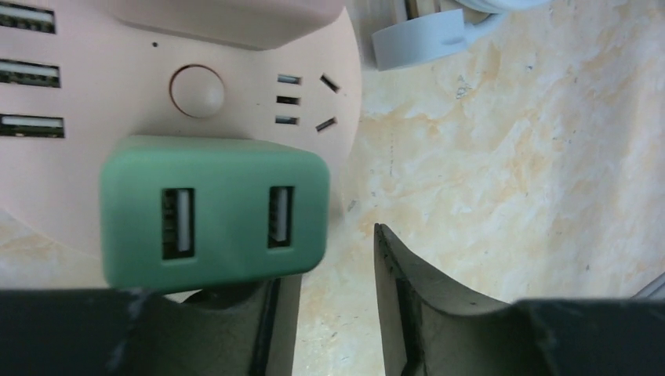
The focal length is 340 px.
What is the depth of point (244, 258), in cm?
6.2
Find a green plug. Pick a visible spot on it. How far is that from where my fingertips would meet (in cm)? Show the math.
Where the fingertips would meet: at (338, 232), depth ≈ 14.9 cm
Green plug: at (213, 201), depth ≈ 5.8 cm
Forward = object depth - fingertip depth = 5.8 - 14.9 = -9.1 cm
Right of the fingertips ≈ -2.1 cm
Down from the fingertips ≈ -1.7 cm
Distance = √(forward² + right² + down²) = √((-9.1)² + (-2.1)² + (-1.7)²) = 9.5 cm
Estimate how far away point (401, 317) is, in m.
0.083
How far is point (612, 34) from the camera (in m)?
0.237
